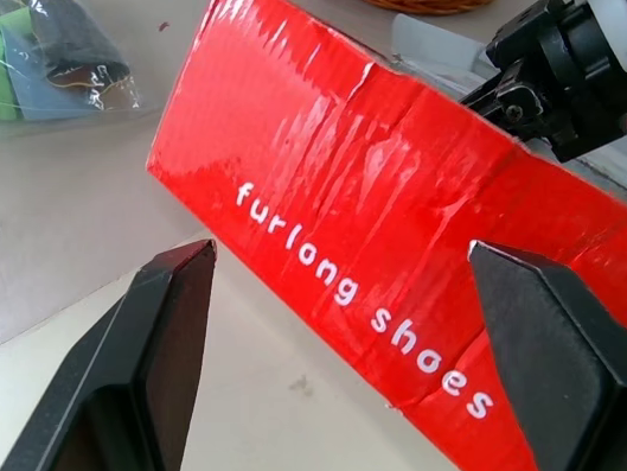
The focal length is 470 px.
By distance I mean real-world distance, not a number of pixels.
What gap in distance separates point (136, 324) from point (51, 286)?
20.3cm

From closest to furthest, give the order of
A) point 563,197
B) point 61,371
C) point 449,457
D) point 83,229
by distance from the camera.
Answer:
point 61,371
point 563,197
point 449,457
point 83,229

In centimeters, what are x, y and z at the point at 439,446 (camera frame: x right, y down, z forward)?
(4.3, 7.3, 16.1)

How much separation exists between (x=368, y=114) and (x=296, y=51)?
35 millimetres

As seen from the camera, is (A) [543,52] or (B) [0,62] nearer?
(A) [543,52]

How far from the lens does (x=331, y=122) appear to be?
15.8cm

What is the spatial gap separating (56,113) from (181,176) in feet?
0.572

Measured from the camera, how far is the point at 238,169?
0.181 meters

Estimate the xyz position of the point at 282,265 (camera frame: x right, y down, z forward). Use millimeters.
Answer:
(-12, 11, 177)

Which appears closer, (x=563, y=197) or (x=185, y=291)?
(x=185, y=291)

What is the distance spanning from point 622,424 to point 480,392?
0.093 meters

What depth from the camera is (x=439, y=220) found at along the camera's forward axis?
0.473 feet

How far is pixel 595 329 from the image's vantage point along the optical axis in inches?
2.68

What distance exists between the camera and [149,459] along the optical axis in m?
0.066

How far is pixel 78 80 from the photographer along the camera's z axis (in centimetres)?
30.7

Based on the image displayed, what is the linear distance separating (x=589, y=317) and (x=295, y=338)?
0.175 meters

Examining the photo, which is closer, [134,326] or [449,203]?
[134,326]

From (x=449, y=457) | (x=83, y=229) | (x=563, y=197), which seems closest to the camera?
(x=563, y=197)

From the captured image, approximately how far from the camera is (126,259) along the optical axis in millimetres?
255

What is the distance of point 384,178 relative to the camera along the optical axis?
0.151m

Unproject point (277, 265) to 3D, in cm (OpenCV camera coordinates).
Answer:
(-1.4, 1.1, 17.8)

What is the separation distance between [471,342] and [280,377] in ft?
0.336

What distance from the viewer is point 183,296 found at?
0.252 ft
